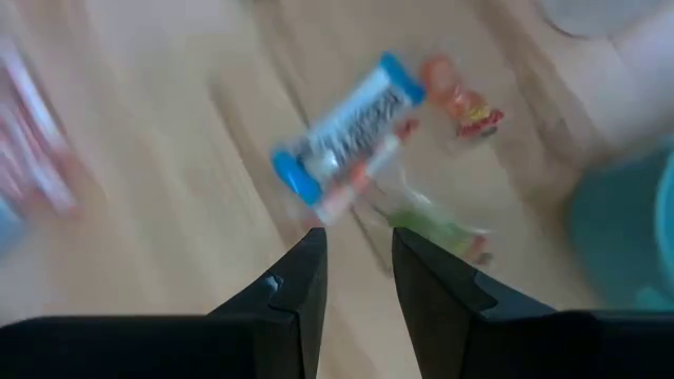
Input: what's the real distance pixel [550, 110] to the blue-and-white bar near [342, 128]
Output: Close to 0.119 metres.
Input: Tell me the distance from the viewpoint to the blue-and-white bar near [342, 128].
Output: Depth: 0.190 metres.
Input: In this picture, how far from the camera is pixel [444, 164]?
Output: 0.196 metres from the camera.
Input: What distance separates pixel [550, 110] from the camera?
Output: About 0.193 metres.
Input: please estimate depth for pixel [409, 178]
Output: Its depth is about 0.197 metres.
Input: How far back from the lens is pixel [217, 276]?
Output: Around 0.202 metres.
